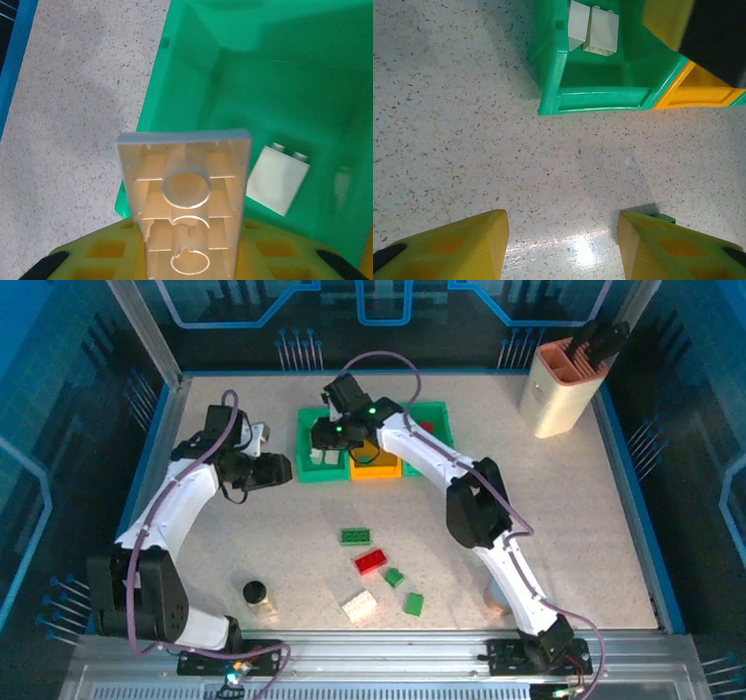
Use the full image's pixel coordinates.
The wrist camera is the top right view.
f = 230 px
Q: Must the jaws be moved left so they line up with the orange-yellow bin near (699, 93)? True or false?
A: false
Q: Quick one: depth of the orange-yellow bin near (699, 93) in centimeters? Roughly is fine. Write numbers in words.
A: twenty-four centimetres
